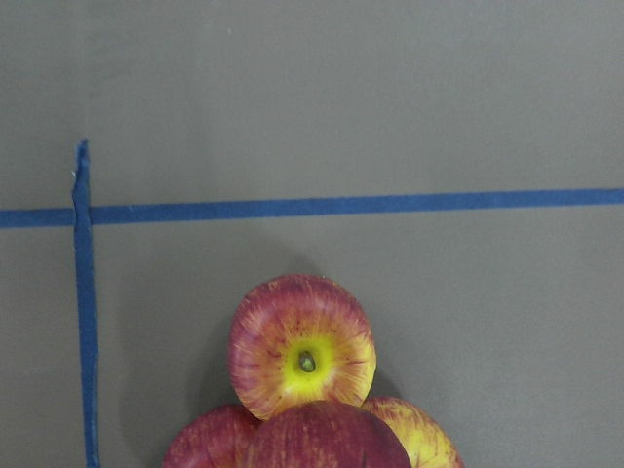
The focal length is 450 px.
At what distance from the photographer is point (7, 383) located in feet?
0.768

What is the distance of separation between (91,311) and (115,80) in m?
0.122

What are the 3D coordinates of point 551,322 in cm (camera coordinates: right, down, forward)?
(13.6, 4.9, 25.9)

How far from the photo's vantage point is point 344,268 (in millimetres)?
249

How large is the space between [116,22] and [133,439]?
0.725 feet

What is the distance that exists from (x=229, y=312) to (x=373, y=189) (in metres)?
0.103

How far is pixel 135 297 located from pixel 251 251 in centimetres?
6.5

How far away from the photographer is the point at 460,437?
0.833 ft

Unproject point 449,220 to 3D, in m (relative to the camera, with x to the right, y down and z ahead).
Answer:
(0.077, -0.009, 0.254)

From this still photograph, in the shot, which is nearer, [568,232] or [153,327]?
[153,327]

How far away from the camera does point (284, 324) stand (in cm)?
18.5

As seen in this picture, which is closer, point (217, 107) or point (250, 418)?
point (250, 418)

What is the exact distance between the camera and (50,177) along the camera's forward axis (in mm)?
236

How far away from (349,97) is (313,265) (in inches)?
3.73

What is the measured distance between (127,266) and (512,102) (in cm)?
23.1

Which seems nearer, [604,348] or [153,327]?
[153,327]

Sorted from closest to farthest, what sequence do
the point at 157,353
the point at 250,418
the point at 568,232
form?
the point at 250,418 < the point at 157,353 < the point at 568,232

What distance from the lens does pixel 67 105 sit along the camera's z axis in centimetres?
23.8

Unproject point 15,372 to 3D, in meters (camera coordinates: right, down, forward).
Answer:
(-0.154, 0.071, 0.234)

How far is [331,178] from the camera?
248 mm

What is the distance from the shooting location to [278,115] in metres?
0.246

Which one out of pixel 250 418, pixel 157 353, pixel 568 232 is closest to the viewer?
pixel 250 418

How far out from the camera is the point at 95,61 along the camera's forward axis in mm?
239
